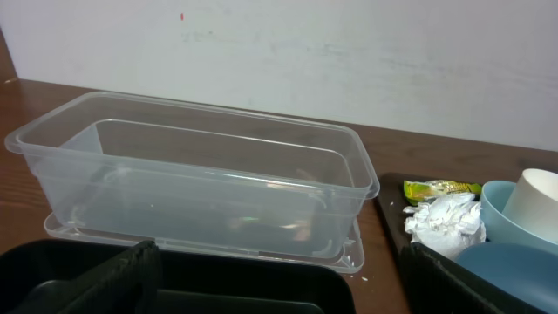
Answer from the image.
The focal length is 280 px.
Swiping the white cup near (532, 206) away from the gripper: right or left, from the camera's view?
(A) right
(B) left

(A) right

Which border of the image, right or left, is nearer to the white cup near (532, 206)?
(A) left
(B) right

(B) right

